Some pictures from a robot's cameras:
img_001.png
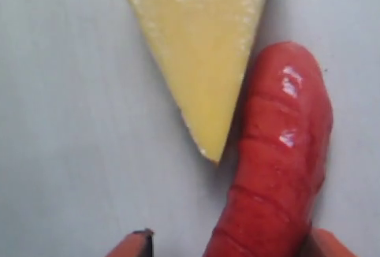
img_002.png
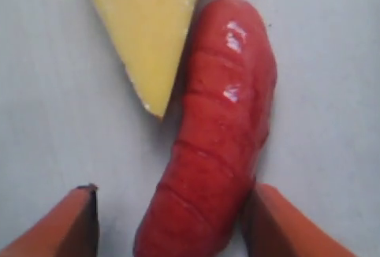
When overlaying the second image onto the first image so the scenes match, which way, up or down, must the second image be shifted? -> down
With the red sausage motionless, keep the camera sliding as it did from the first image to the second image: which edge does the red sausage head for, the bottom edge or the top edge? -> the top edge
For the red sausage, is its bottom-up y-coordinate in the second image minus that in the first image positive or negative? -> positive
